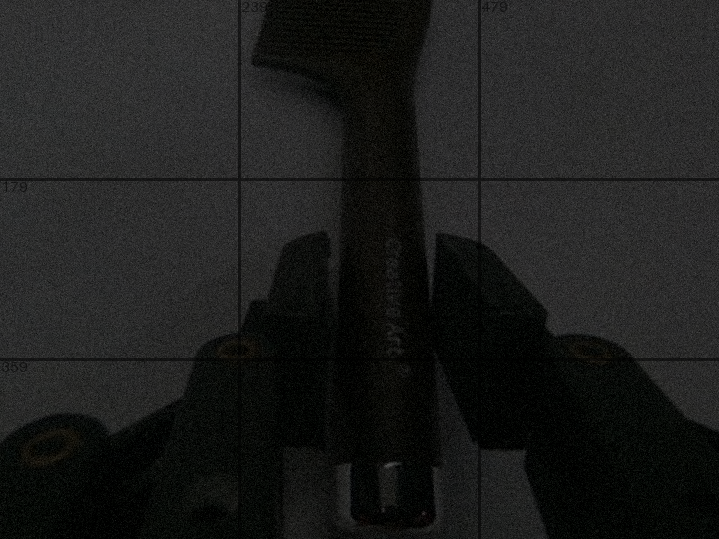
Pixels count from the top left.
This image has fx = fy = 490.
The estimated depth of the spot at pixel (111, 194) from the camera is 11.5 cm.
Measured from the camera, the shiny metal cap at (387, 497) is 7.2 cm away.
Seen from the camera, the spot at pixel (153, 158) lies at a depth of 12.2 cm.
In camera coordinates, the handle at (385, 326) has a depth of 8.5 cm.
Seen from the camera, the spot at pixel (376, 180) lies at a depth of 10.2 cm.
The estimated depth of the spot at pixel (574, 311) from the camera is 12.4 cm.
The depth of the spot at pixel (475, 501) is 10.0 cm.
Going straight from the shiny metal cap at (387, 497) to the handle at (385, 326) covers 2.7 cm.
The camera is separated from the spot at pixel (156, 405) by 9.7 cm.
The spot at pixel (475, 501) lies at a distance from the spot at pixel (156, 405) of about 6.8 cm.
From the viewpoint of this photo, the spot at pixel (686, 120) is 16.4 cm away.
